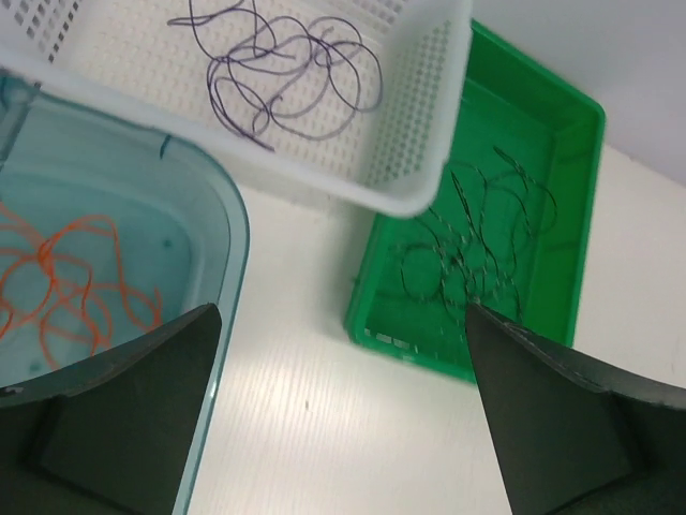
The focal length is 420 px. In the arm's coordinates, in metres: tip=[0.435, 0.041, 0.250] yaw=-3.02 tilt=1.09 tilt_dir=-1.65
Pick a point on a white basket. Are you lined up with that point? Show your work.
White basket: at (127, 64)
Going straight down, the gripper lands at: (244, 325)
Offset right in the picture ≈ -0.113 m
Offset up in the picture ≈ 0.228 m
Picture right, in the arm's axes = (cos(yaw), sin(yaw)) = (cos(-3.02), sin(-3.02)) = (-0.993, -0.121)
Picture up, in the arm's axes = (-sin(yaw), cos(yaw)) = (0.121, -0.993)
Move = offset right × picture right + offset up × picture up = -0.113 × (-0.993, -0.121) + 0.228 × (0.121, -0.993) = (0.140, -0.213) m
Target = tip + move = (0.435, 0.041) + (0.140, -0.213) = (0.575, -0.172) m
Length of the move = √(0.140² + (-0.213)²) = 0.255 m
Lined up (within 0.02 m)? 0.255 ≥ 0.02, so no
